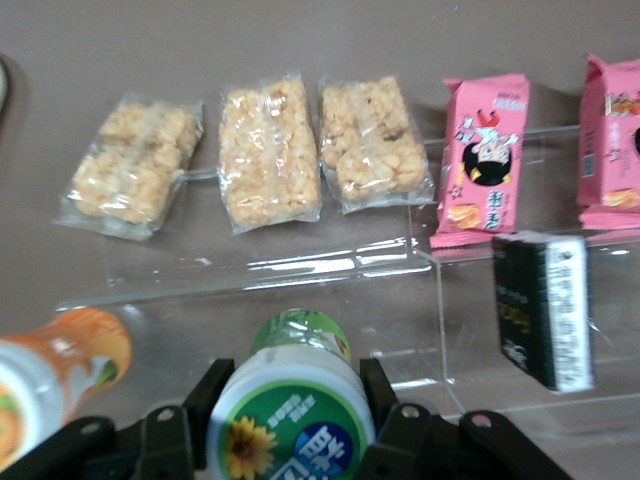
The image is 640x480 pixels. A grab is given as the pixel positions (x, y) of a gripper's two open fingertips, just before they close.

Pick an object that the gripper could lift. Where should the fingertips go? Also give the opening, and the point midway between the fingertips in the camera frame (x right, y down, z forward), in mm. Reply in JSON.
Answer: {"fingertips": [[469, 304], [595, 289]], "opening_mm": 71, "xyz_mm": [114, 31, 209]}

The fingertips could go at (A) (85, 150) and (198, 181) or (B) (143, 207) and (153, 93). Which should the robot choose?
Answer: A

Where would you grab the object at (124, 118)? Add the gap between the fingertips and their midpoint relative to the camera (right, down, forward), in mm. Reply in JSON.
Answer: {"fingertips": [[86, 145], [199, 180]], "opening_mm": 88, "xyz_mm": [-135, -58, 286]}

